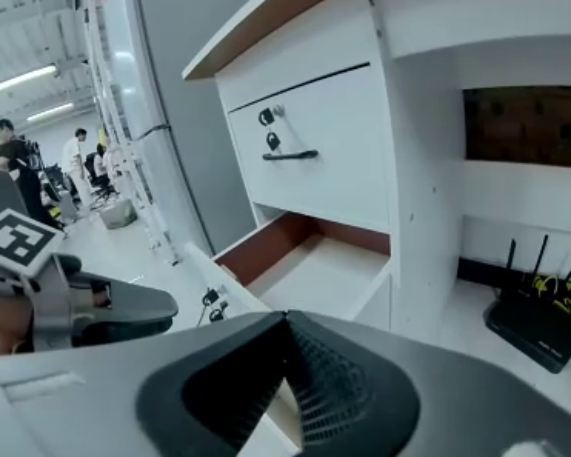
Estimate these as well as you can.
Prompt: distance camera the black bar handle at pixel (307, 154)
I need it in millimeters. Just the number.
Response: 279

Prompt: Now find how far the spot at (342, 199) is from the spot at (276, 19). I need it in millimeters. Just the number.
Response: 229

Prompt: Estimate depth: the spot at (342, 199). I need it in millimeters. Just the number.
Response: 288

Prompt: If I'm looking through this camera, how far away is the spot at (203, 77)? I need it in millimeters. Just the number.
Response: 361

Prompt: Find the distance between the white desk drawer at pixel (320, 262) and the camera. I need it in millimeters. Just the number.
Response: 501

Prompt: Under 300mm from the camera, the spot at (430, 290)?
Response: no

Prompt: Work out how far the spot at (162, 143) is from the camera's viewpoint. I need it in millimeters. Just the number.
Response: 615

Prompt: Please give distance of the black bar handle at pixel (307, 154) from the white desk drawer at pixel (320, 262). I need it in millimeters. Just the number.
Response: 281

